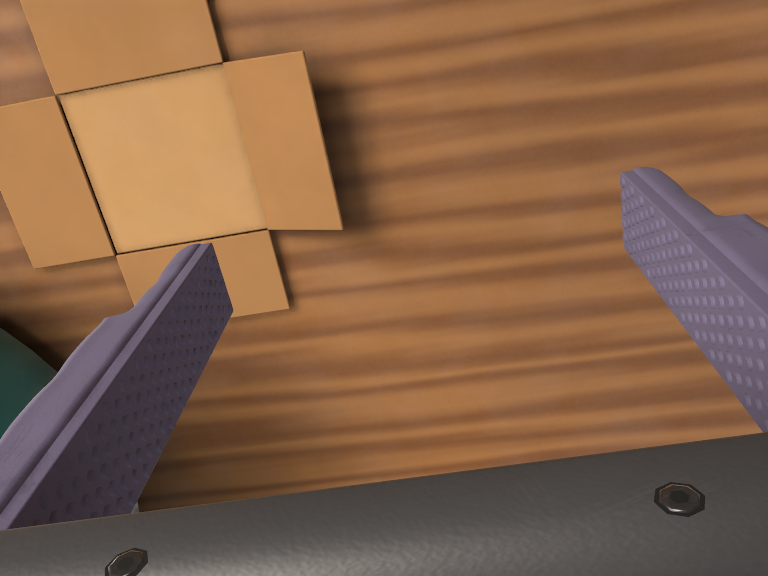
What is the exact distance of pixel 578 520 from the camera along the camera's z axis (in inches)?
2.71

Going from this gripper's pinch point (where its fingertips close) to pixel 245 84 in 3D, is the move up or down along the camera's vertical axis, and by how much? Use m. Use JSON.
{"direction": "up", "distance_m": 0.100}

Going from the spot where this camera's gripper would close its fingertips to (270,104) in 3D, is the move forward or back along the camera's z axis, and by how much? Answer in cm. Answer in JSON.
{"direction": "forward", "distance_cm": 17.2}

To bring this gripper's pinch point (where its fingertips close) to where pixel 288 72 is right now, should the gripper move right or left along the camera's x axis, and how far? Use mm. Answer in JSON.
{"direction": "left", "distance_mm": 60}

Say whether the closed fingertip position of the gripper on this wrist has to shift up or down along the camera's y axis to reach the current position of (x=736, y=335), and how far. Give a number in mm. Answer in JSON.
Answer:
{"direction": "down", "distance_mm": 22}

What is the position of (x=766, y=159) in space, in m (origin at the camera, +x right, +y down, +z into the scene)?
(0.222, -0.075, 0.401)

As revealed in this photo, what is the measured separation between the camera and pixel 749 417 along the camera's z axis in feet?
1.562

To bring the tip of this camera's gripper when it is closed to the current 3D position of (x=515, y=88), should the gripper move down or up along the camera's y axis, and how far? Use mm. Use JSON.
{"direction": "up", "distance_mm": 99}

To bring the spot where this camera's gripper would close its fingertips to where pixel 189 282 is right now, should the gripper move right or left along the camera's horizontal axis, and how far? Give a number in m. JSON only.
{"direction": "left", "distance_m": 0.062}

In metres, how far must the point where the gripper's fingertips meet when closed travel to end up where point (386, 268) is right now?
0.230

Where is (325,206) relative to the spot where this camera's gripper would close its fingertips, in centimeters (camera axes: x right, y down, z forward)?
(-4.3, -3.4, 18.7)

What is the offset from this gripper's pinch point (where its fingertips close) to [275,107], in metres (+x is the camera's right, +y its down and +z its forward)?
(-0.069, -0.086, 0.172)

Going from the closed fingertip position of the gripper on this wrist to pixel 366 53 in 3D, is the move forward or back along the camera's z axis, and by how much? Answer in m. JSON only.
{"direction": "forward", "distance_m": 0.175}

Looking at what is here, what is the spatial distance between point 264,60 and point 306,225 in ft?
0.311

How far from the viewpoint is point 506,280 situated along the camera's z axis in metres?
0.438

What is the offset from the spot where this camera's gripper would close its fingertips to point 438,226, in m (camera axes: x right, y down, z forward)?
(0.024, -0.025, 0.217)

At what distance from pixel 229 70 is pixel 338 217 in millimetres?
101

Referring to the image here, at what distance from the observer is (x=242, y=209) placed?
421 mm

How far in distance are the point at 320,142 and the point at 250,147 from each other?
0.161 feet

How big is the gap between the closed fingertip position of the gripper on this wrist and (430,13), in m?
0.215
